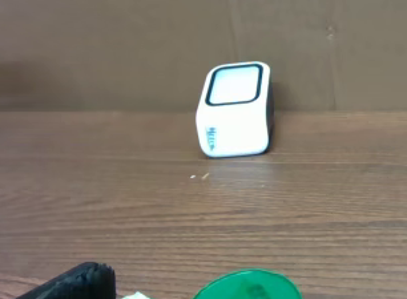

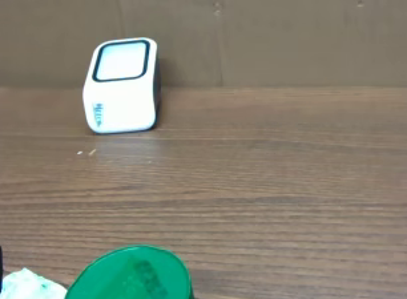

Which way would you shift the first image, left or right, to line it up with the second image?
left

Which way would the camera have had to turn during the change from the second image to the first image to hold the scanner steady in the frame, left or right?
right

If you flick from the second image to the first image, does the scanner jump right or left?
right

